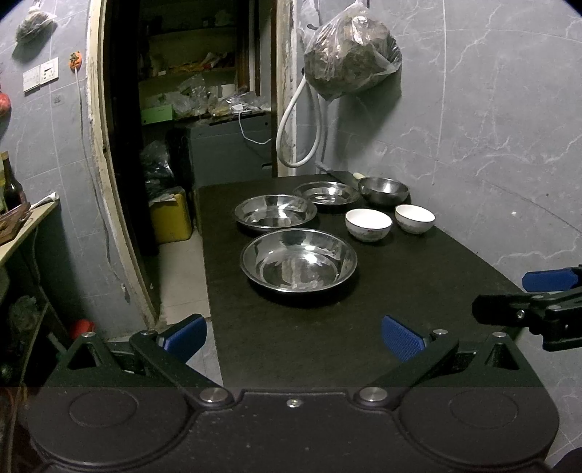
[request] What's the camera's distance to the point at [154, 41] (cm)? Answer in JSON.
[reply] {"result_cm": 130.5}
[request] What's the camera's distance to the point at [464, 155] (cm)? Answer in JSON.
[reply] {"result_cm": 43.7}
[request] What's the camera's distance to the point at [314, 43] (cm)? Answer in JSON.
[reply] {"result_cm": 56.1}
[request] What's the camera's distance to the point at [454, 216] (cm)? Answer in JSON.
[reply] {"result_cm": 49.8}
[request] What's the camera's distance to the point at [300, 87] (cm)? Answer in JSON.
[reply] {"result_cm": 82.0}
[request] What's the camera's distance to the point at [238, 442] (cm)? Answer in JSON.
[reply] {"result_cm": 4.2}
